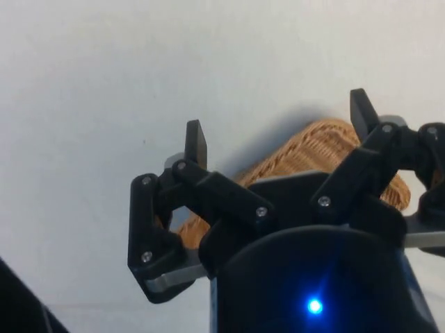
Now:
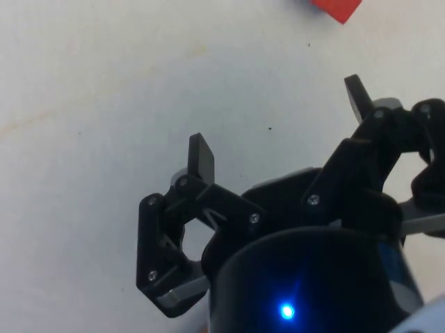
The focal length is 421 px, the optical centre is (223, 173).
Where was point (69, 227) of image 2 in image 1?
[114, 59]
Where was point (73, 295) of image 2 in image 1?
[93, 139]
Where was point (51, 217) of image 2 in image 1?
[100, 43]
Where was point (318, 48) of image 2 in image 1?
out of view
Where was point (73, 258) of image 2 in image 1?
[107, 96]
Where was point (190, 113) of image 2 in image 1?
out of view
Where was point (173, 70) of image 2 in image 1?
out of view
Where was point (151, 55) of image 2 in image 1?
out of view
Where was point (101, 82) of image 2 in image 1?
out of view
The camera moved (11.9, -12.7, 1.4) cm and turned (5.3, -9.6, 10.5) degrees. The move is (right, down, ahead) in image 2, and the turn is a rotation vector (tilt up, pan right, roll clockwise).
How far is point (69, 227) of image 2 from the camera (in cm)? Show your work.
Match in image 1: (114, 59)
Lens distortion: small
Corrected for the turn = (114, 59) rotated by (-5.3, 9.6, -10.5) degrees = (173, 117)
Shift in y = 117 - 227 = -110 px
Pixels from centre = 117 - 173 = -56 px
Depth = (focal length × move down - pixels from centre × move ahead) / shift = (421 × (-12.7) - (-56) × 1.4) / (-110) = (-5346.7 - (-78.4)) / (-110) = -5268.3 / (-110) = 47.9 cm
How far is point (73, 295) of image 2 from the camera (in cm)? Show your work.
Match in image 1: (93, 139)
Lens distortion: small
Corrected for the turn = (93, 139) rotated by (-5.3, 9.6, -10.5) degrees = (167, 195)
Shift in y = 195 - 295 = -100 px
Pixels from centre = 195 - 173 = 22 px
Depth = (focal length × move down - pixels from centre × move ahead) / shift = (421 × (-12.7) - 22 × 1.4) / (-100) = (-5346.7 - 30.8) / (-100) = -5377.5 / (-100) = 53.8 cm
